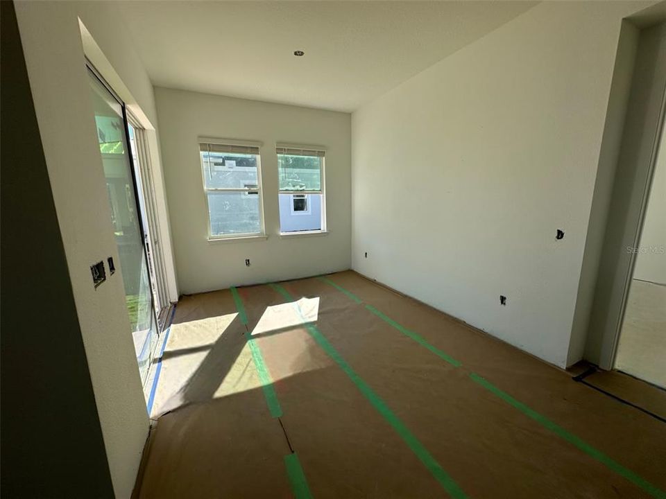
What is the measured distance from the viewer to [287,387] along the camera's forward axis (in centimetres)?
209

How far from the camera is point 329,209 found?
484 cm

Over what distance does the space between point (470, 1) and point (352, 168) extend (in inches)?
115

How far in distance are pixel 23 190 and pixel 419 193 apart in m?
3.38

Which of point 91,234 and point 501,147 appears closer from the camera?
point 91,234

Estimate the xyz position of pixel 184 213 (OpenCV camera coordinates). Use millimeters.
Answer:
(-2122, -510, 3865)

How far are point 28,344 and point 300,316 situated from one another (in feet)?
8.37

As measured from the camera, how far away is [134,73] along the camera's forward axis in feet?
7.83

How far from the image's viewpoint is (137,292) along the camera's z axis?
2195mm

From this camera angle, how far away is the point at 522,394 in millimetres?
1960

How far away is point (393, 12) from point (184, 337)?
11.5 feet

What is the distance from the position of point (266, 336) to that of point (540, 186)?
9.38 feet

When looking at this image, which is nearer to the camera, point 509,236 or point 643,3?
point 643,3

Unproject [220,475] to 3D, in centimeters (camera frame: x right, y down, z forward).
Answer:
(-60, 119, 143)

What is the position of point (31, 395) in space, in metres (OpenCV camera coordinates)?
(-0.97, 0.47, 0.87)

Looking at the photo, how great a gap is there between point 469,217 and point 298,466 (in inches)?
103

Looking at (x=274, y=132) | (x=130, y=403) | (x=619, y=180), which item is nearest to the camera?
(x=130, y=403)

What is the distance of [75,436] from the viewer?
3.19 feet

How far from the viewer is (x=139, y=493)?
1.33m

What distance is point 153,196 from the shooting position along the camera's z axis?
3.25 metres

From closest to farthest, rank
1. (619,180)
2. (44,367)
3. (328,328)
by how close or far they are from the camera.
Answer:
(44,367) < (619,180) < (328,328)

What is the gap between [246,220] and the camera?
169 inches

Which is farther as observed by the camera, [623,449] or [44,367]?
[623,449]
